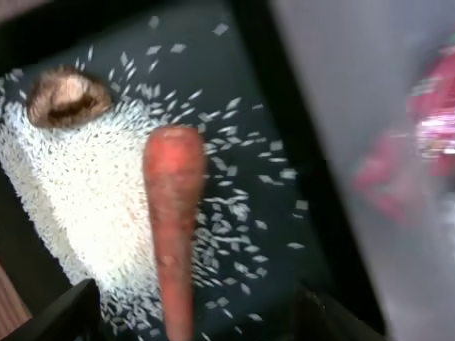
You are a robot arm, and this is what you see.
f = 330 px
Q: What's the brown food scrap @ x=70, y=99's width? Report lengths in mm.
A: That'd be about 41 millimeters.
